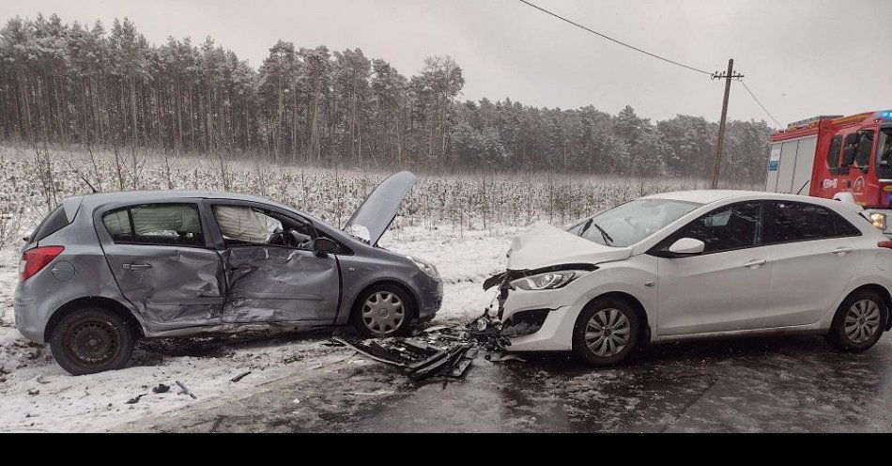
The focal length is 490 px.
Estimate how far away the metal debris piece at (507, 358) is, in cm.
474.6
